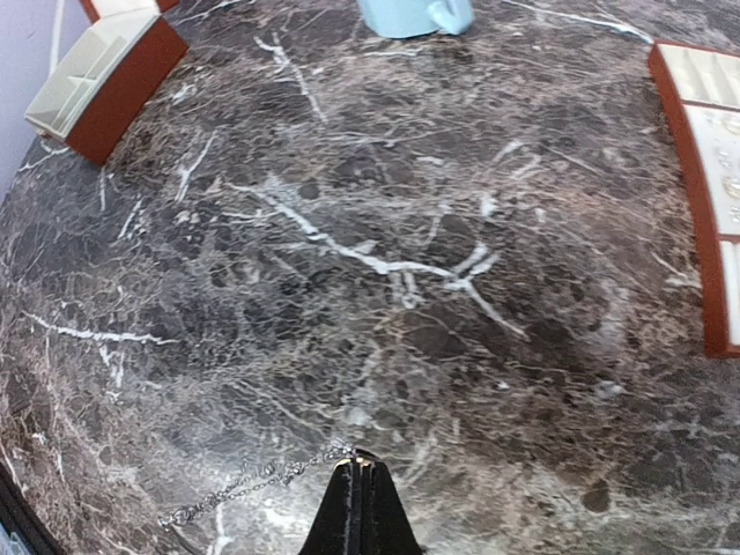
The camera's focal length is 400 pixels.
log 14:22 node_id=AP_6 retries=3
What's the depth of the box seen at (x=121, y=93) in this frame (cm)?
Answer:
~33.9 cm
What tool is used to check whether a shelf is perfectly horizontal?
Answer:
A spirit level
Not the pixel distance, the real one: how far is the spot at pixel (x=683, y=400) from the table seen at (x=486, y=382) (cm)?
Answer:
~11.1 cm
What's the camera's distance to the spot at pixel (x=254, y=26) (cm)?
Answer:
~35.0 cm
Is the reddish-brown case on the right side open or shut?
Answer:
Open
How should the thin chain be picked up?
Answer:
Gently, by one end, without tangling or yanking it
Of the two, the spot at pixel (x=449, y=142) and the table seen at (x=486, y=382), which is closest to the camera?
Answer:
The table seen at (x=486, y=382)
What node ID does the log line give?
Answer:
AP_6
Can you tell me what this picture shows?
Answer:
A dark gripper is at a thin silver-coloured chain on a brown marbled surface, with reddish-brown compartment boxes with pale interiors and a light blue mug-like object near the edges.
